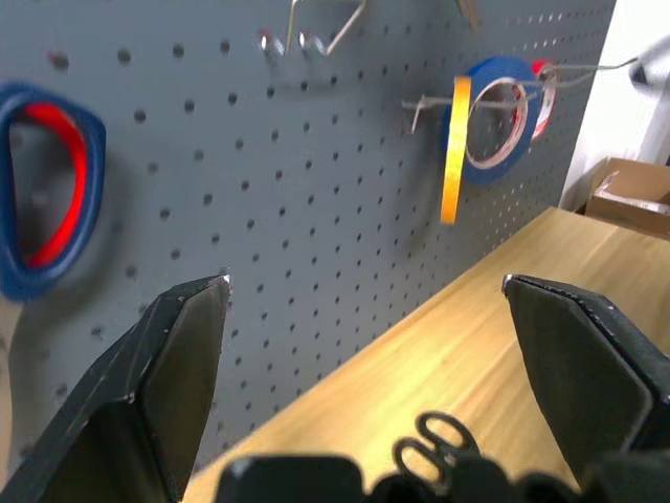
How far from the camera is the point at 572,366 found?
0.257 feet

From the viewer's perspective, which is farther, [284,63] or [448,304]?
[448,304]

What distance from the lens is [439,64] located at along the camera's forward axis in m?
0.315

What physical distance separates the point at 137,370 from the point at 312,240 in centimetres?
23.2

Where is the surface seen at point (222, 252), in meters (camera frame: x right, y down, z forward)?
(-0.067, -0.003, 0.243)

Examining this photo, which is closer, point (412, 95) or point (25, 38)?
point (25, 38)

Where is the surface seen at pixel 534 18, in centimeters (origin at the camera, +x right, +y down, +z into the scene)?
(19.3, -23.2, 38.6)

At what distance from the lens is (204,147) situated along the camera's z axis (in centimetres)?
21.0

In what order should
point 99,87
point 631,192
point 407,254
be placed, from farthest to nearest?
point 631,192 → point 407,254 → point 99,87

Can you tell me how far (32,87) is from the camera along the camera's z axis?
0.134 metres

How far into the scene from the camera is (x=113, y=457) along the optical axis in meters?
0.061

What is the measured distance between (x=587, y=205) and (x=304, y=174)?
109.1 centimetres

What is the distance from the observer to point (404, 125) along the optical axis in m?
0.315

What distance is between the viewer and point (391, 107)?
29.7 centimetres

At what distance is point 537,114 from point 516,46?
92 millimetres

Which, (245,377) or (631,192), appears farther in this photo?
(631,192)

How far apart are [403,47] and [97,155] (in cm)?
21.6

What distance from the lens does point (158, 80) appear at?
0.599 feet

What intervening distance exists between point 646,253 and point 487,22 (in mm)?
400

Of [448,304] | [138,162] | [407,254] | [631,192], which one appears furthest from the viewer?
[631,192]

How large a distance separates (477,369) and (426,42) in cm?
28.0

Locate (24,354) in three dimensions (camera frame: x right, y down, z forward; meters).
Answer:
(-0.143, 0.045, 0.186)

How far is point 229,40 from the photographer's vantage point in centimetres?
19.8
